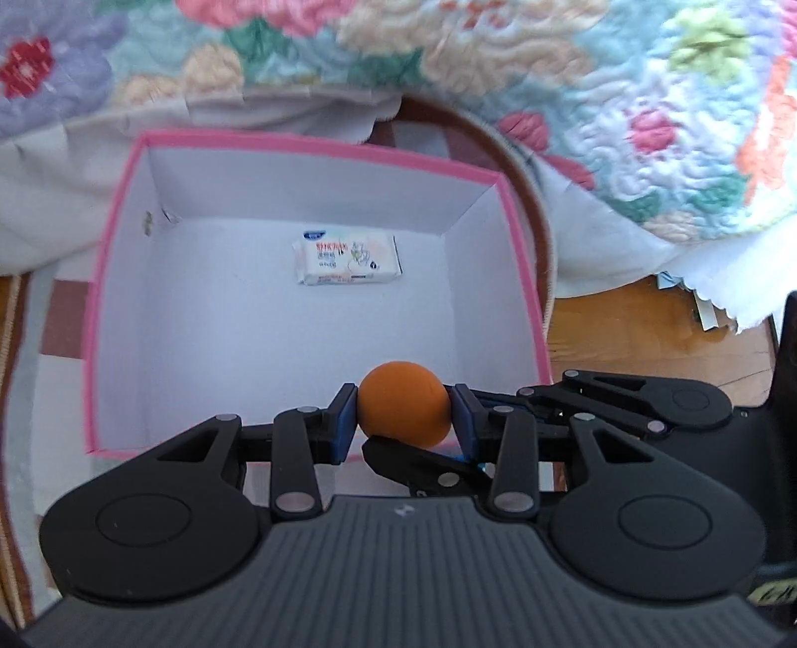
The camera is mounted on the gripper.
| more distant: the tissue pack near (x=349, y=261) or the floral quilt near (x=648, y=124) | tissue pack |
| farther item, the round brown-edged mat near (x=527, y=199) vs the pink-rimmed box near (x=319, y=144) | round brown-edged mat |
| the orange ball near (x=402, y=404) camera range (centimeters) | 12.9 |
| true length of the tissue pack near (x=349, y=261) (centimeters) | 8.7 |
